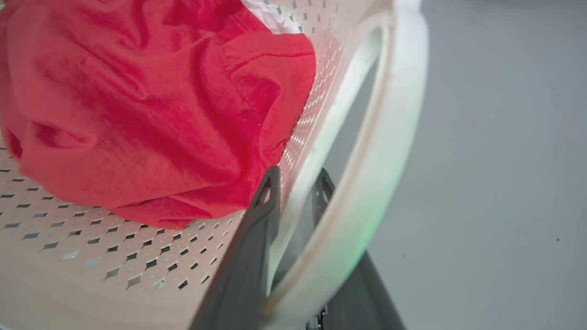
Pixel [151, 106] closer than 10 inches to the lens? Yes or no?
Yes
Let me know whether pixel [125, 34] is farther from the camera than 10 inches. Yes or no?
No
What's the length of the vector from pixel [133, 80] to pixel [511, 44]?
~22.9 inches
